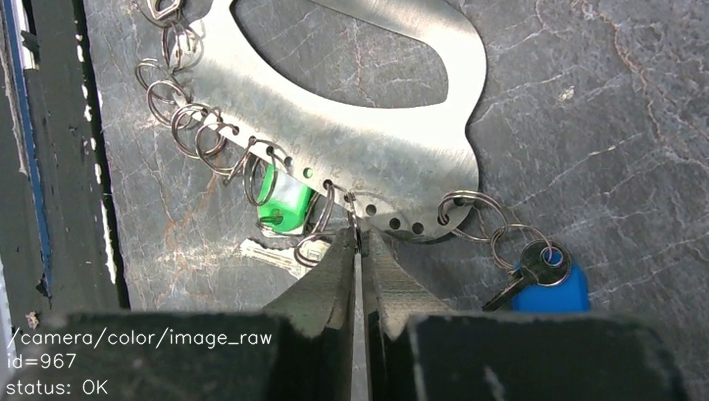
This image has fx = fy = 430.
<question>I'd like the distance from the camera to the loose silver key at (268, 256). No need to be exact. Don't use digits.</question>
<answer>Eighteen centimetres</answer>
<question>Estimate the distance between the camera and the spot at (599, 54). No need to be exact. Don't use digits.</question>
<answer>Twelve centimetres</answer>
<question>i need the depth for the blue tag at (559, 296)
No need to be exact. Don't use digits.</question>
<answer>Thirteen centimetres</answer>
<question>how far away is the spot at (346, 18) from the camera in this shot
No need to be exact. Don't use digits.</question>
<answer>Sixteen centimetres</answer>
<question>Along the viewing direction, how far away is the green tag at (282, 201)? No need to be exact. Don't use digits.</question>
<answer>Seventeen centimetres</answer>
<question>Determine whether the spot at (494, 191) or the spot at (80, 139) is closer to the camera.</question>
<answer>The spot at (494, 191)</answer>
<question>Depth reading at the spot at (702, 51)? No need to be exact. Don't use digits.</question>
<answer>Eleven centimetres</answer>
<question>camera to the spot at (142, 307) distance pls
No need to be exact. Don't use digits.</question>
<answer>Twenty-three centimetres</answer>
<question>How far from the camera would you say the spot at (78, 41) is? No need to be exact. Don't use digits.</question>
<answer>Twenty-three centimetres</answer>
